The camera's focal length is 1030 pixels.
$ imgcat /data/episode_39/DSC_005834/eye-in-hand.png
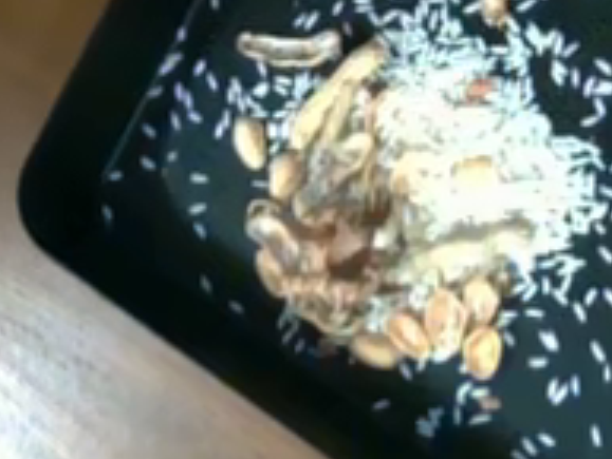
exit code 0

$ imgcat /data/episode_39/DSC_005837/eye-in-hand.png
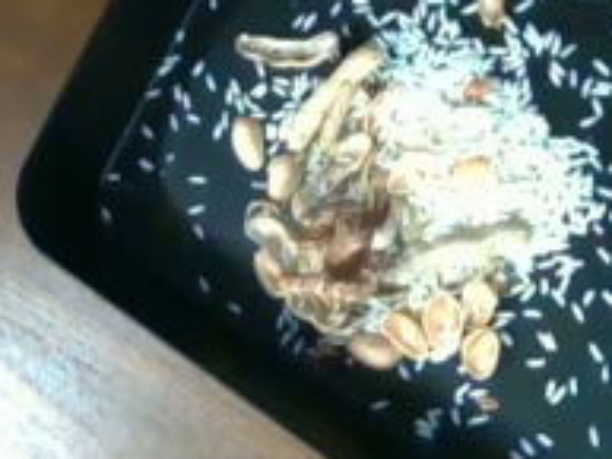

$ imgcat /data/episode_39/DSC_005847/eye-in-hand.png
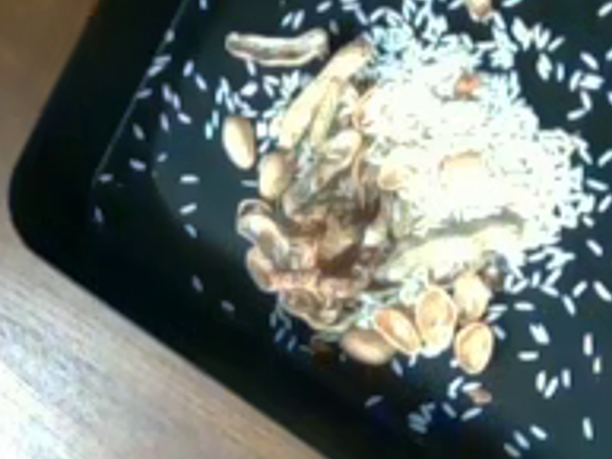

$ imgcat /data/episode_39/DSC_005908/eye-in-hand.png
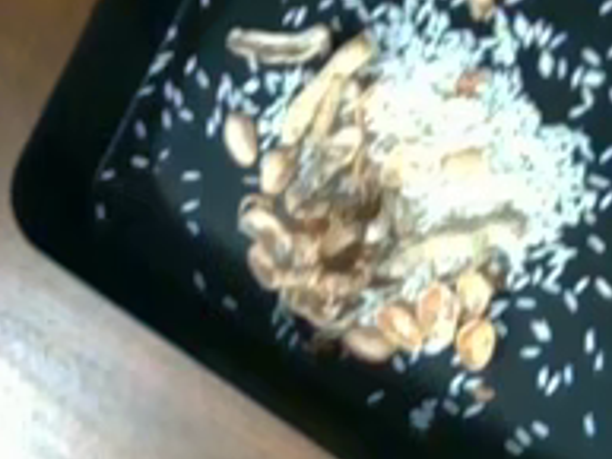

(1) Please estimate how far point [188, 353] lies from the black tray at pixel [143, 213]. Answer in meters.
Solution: Point [188, 353] and the black tray at pixel [143, 213] sit about 0.061 metres from each other.
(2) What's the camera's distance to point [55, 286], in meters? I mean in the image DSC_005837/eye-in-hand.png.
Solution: The z-distance from the camera to point [55, 286] is 0.419 metres.
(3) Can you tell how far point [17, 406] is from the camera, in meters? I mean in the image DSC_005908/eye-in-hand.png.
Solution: The estimated depth of point [17, 406] from the camera is 0.429 metres.
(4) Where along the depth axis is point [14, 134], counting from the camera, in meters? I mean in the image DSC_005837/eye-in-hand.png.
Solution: From the lens, point [14, 134] is about 0.425 metres away.
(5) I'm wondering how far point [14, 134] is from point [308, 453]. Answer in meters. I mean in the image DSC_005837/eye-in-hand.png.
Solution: Point [14, 134] lies at a distance from point [308, 453] of about 0.177 metres.
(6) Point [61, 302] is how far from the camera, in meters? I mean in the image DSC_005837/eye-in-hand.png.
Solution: Point [61, 302] has a depth from the camera of 0.419 metres.
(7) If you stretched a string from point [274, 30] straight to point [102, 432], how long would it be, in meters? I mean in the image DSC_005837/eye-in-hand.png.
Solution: The Euclidean distance from point [274, 30] to point [102, 432] measures 0.172 metres.
